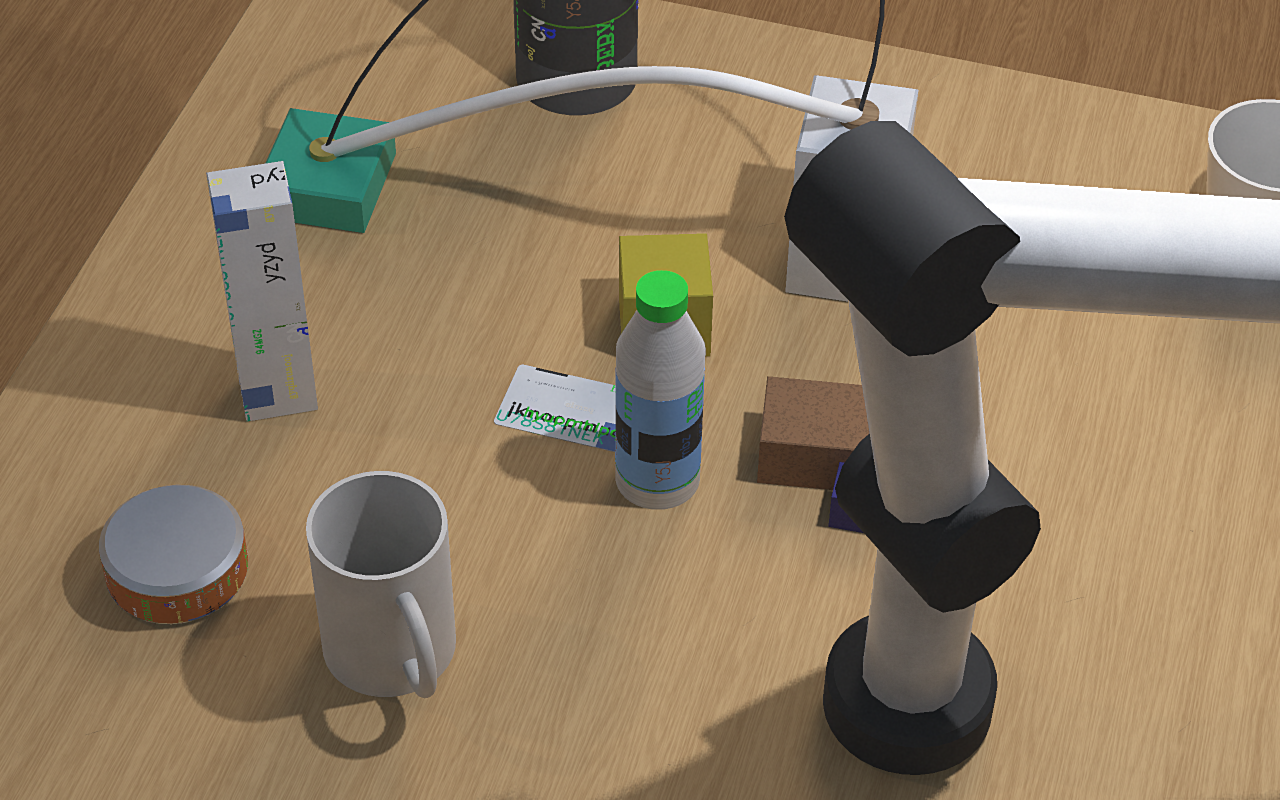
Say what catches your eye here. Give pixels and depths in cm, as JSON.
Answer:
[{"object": "box", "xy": [263, 289], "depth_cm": 151.7}, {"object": "can", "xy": [173, 554], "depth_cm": 148.1}]

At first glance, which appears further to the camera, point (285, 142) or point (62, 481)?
point (285, 142)

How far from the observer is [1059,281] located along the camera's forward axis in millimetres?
1131

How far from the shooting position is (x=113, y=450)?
158.1 cm

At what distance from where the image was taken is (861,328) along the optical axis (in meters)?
1.171

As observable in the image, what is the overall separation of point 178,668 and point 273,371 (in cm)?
20.6

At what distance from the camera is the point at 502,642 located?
4.867 ft

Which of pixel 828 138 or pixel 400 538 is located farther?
pixel 828 138

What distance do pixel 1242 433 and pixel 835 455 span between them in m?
0.270

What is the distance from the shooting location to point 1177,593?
151.3cm

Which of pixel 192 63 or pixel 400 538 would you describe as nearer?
pixel 400 538

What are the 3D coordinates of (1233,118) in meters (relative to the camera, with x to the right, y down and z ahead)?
(0.395, -0.187, 1.678)

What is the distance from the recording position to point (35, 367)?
1.628 m

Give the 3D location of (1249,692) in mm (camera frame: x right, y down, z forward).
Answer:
(354, 170, 1465)

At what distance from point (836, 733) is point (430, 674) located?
234 mm

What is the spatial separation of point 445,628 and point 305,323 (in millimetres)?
225

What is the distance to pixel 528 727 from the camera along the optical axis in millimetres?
1443

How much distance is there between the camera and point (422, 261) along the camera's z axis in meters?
1.697
